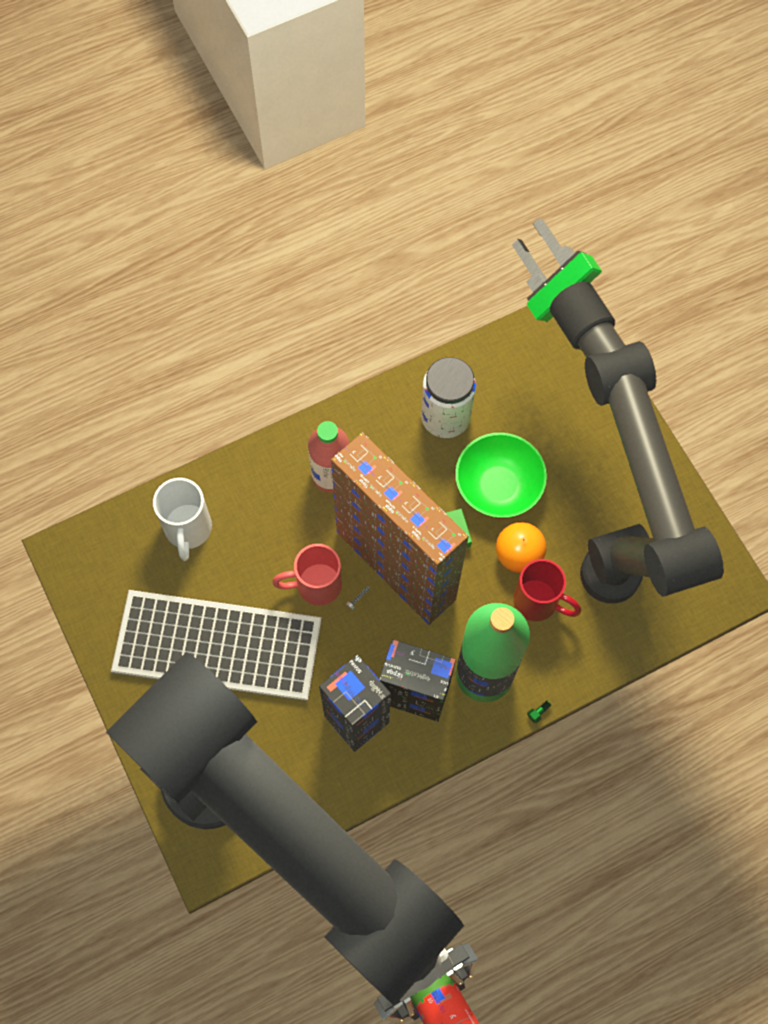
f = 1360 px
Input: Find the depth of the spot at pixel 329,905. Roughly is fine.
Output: Maybe 1.4 m.
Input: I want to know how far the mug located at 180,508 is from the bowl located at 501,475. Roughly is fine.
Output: Around 0.5 m, point to point.
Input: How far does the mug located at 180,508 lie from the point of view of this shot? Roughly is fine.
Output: About 2.2 m from the camera.
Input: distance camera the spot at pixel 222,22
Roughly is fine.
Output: Close to 2.9 m.
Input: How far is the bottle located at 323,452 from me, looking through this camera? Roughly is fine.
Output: The bottle located at 323,452 sits about 2.0 m away.
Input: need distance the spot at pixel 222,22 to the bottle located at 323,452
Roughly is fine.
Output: About 1.3 m, straight-line.
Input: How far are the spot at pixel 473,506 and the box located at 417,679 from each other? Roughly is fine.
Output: My estimate is 0.3 m.
